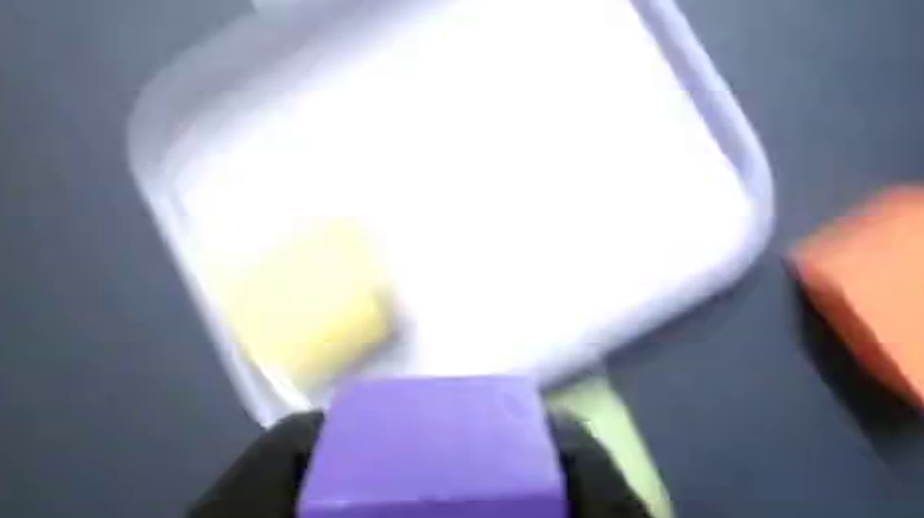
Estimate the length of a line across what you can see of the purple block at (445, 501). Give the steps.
Real size ~ 3.1 cm
Edges: (298, 501), (568, 501)
Size in the image = 568 - 298 = 270 px
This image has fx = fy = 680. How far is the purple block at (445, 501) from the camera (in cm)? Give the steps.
Distance from the camera = focal length * real size / size in the image = 680 * 3.1 / 270 = 7.8 cm
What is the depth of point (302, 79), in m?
0.171
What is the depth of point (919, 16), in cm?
15.6
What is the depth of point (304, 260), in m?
0.150
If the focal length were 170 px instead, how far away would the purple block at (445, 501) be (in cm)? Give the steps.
Distance from the camera = focal length * real size / size in the image = 170 * 3.1 / 270 = 2.0 cm
